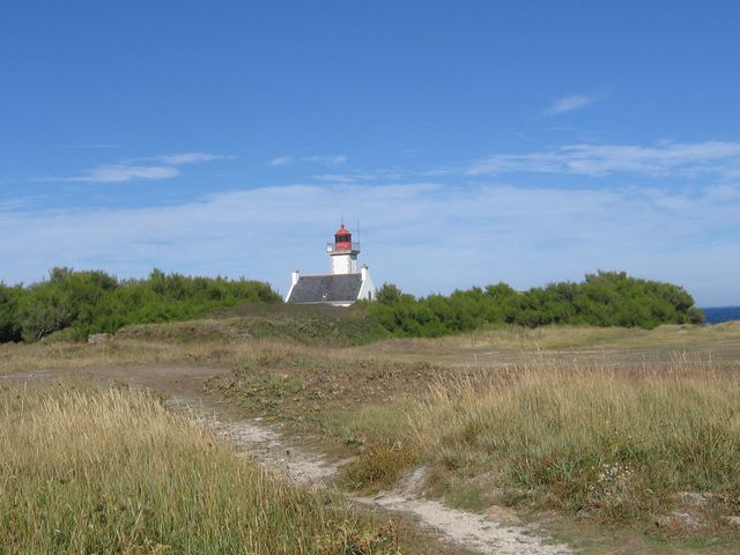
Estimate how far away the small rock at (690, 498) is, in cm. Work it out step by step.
Edge pixels: (676, 495), (708, 502)
Actual span ~ 29.0 cm
Apparent span = sqrt((708 - 676)**2 + (502 - 495)**2) = 33 px
Focal length ~ 800 px
Distance from the camera = focal length * actual span / apparent span = 800 * 29.0 / 33 = 703.0 cm
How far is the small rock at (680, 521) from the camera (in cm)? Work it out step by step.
Edge pixels: (655, 521), (700, 521)
Actual span ~ 37.7 cm
Apparent span = 700 - 655 = 45 px
Distance from the camera = focal length * actual span / apparent span = 800 * 37.7 / 45 = 670.2 cm
